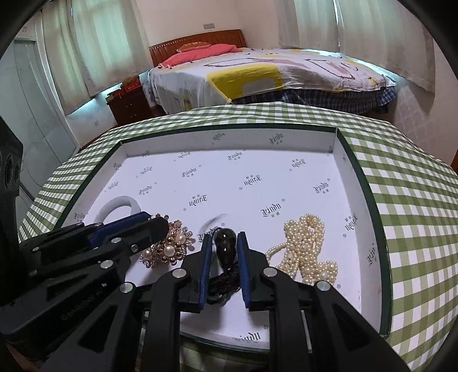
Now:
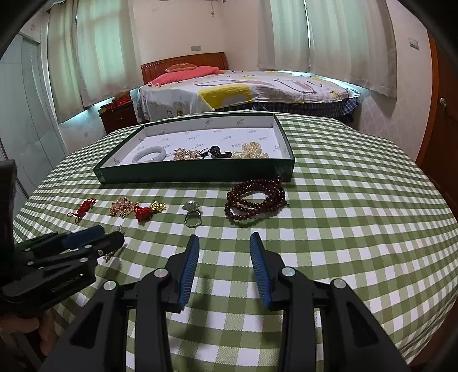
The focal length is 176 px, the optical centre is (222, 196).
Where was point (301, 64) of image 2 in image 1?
[329, 43]
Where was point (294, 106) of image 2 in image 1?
[332, 94]
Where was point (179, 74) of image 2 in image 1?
[191, 54]
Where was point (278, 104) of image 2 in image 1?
[314, 92]
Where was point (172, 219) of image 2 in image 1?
out of view
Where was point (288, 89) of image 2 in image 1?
[325, 73]
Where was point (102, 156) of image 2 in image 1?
[76, 187]
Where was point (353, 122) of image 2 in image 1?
[388, 114]
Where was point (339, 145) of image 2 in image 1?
[422, 200]
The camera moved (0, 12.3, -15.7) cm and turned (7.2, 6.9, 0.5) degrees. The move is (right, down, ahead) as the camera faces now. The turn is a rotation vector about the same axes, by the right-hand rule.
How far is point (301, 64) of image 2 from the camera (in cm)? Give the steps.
Match in image 1: (329, 43)
Lens distortion: too large to triangulate
Depth by eye ≈ 125.3 cm
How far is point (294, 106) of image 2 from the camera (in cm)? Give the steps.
Match in image 1: (332, 94)
Lens distortion: too large to triangulate
Depth by eye ≈ 74.6 cm
